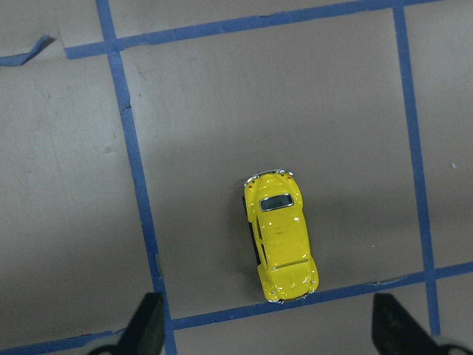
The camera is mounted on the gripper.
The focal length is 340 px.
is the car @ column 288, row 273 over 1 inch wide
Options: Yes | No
Yes
